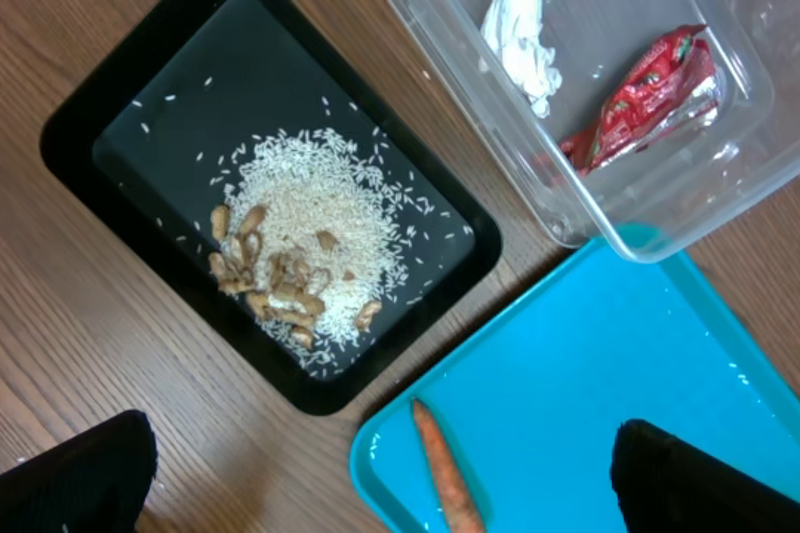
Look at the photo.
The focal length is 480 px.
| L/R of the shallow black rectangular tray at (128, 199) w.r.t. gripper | Left. |
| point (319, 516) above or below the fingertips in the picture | Below. |
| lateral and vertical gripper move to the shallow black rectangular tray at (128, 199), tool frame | Left 187 mm / down 37 mm. |
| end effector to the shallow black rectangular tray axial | 264 mm. |
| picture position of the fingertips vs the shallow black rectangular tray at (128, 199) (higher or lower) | Lower. |
